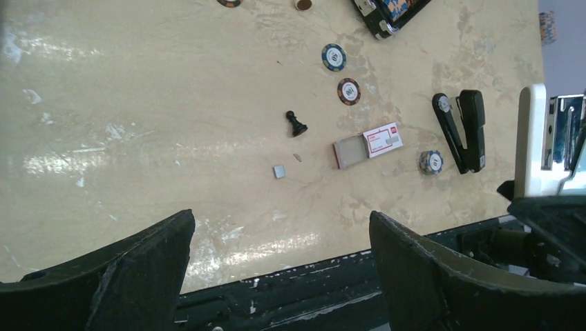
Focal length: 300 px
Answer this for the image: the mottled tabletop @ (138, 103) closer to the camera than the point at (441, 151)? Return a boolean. True
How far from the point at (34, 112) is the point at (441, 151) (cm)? About 55.3cm.
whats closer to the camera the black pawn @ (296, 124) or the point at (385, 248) The point at (385, 248).
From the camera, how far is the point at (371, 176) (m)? About 0.443m.
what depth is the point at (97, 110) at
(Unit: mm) About 291mm.
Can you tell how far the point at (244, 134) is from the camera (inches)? About 14.1in.
